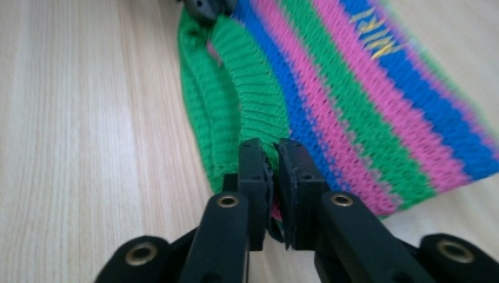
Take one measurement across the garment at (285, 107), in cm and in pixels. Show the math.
Physical size: about 12.2 cm
Edge pixels: (186, 107), (468, 107)
Size in the image = 468 - 186 = 282 px
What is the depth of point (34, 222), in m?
0.12
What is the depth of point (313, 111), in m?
0.12
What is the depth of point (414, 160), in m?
0.09
